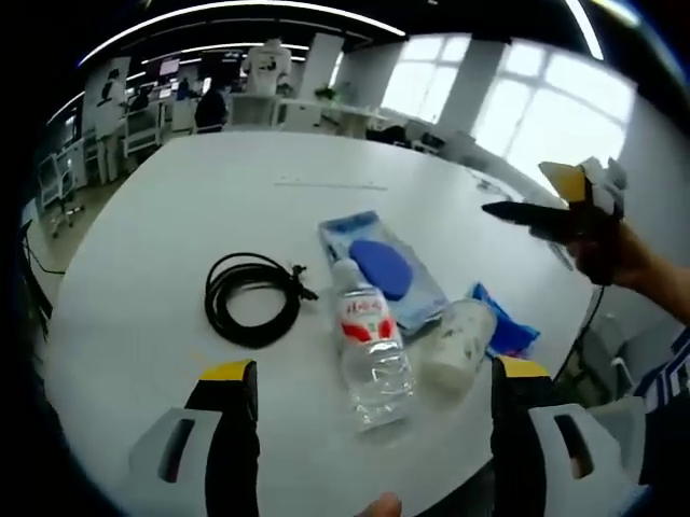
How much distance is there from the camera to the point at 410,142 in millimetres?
2315

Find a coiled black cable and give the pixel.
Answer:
(249,298)

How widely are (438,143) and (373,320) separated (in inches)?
106.68

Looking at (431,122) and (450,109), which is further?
(431,122)

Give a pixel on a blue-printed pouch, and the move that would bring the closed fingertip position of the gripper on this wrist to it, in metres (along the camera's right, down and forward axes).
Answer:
(377, 265), offset (0.015, -0.051, 0.188)

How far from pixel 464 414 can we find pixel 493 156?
2745mm

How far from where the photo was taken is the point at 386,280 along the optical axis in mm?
296

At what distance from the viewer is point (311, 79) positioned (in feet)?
12.54

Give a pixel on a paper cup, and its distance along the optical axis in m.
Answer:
(455, 344), 0.198 m

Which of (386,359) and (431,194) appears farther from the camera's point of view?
(431,194)

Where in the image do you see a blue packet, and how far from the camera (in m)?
(507, 330), 0.275 m

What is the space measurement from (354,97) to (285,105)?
2.99 m

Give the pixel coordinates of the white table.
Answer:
(162, 215)

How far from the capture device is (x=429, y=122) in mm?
2849

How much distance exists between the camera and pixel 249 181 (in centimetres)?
42.6

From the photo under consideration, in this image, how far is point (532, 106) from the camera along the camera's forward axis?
4.992 feet

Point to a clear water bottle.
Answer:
(369, 345)

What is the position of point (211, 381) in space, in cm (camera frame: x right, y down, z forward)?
(-6.8, 5.0, 7.2)

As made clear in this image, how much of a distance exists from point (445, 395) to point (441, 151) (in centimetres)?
238.1

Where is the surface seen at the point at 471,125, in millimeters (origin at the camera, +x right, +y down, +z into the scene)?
(1299, -1772, 2276)

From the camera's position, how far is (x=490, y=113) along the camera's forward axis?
2007 millimetres

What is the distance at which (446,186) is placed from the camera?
0.79 m

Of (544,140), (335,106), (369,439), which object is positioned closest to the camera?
(369,439)
